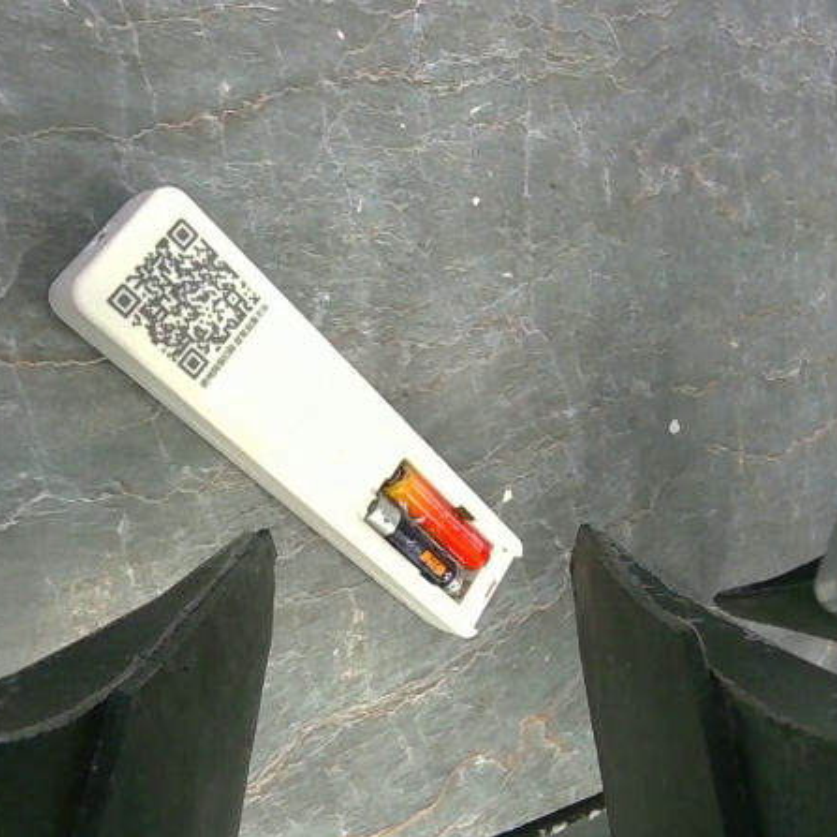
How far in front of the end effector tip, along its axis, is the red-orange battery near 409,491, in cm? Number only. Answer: 5.4
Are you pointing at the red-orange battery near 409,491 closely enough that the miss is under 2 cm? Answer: No
